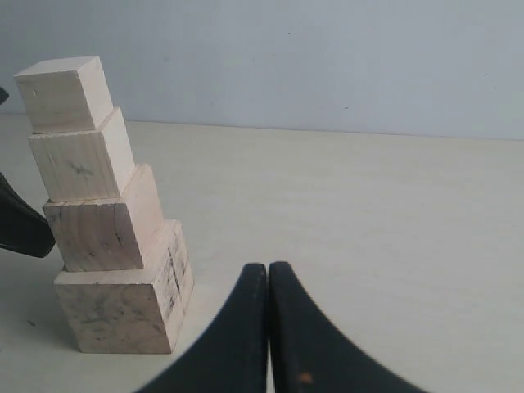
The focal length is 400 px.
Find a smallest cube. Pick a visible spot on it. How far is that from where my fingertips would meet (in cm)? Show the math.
Where the fingertips would meet: at (265, 293), depth ≈ 12.0 cm
Smallest cube: at (64, 92), depth ≈ 24.9 cm
Forward = object depth - fingertip depth = 24.9 - 12.0 = 12.9 cm
Right of the fingertips ≈ -12.2 cm
Down from the fingertips ≈ -8.8 cm
Straight-line distance = sqrt(forward^2 + right^2 + down^2) = sqrt(12.9^2 + (-12.2)^2 + (-8.8)^2) = 19.8 cm
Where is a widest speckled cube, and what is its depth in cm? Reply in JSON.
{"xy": [120, 311], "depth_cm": 31.4}
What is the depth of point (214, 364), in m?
0.069
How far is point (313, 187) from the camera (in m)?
0.543
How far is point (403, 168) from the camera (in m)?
0.565
